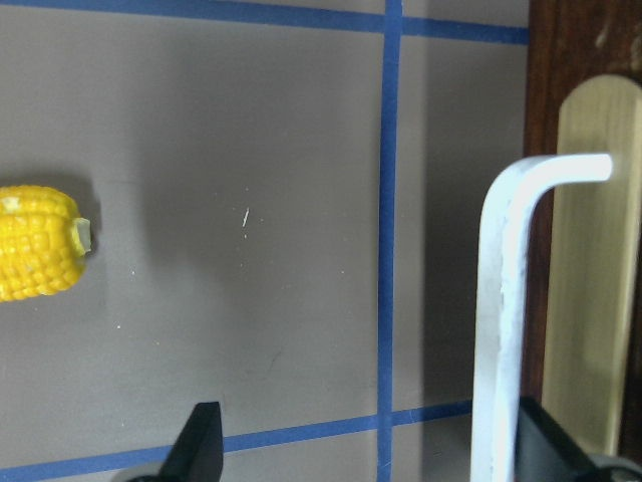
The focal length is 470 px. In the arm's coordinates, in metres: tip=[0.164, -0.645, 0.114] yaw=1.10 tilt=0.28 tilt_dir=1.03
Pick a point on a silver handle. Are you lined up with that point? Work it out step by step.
Silver handle: at (498, 302)
Where the gripper would land: (292, 317)
Offset right in the image ≈ 0.026 m
Offset up in the image ≈ 0.044 m
Image right, in the arm's axes = (cos(yaw), sin(yaw)) = (cos(1.10), sin(1.10)) = (0.454, 0.891)
Image up, in the arm's axes = (-sin(yaw), cos(yaw)) = (-0.891, 0.454)
Move = offset right × image right + offset up × image up = 0.026 × (0.454, 0.891) + 0.044 × (-0.891, 0.454) = (-0.027, 0.043) m
New position = tip + move = (0.164, -0.645) + (-0.027, 0.043) = (0.137, -0.602) m
Length of the move = √((-0.027)² + 0.043²) = 0.051 m
Lined up (within 0.02 m)? 0.051 ≥ 0.02, so no
